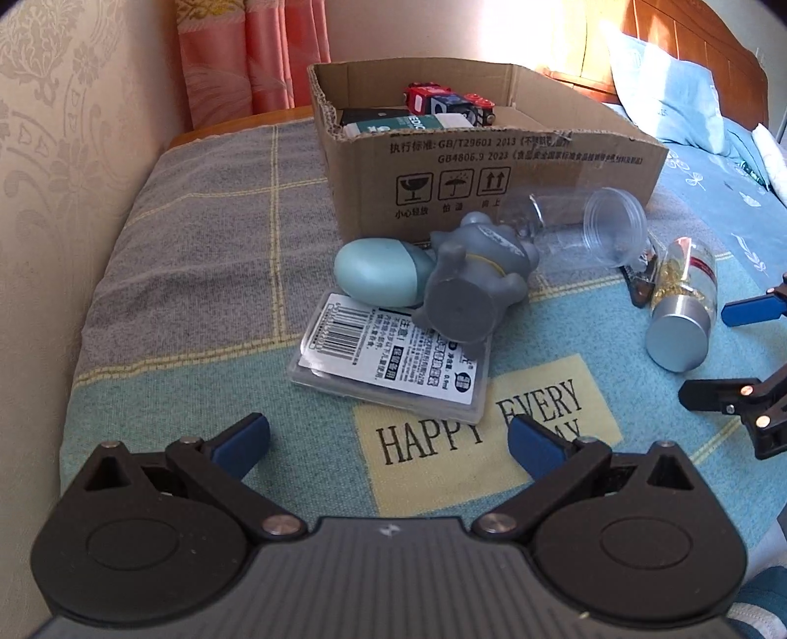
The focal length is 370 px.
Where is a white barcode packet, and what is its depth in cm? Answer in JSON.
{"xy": [362, 351], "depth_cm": 16.4}
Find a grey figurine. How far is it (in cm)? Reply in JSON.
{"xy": [485, 265], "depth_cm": 14.6}
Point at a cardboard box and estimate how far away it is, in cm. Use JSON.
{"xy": [406, 185], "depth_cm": 18.1}
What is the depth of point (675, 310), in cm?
14.8
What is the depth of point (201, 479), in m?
0.071
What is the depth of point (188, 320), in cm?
18.3
